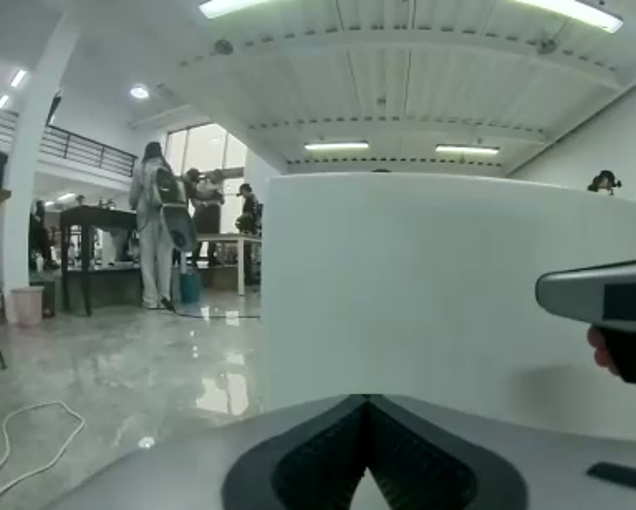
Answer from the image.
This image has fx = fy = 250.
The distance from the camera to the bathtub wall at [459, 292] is 0.8 feet.
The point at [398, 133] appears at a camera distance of 13.8 feet.
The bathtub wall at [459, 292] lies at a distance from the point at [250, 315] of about 6.8 feet.
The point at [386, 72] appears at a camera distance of 9.4 feet.
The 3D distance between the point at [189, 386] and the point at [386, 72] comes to 12.5 feet.
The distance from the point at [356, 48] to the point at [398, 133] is 7.1 feet.
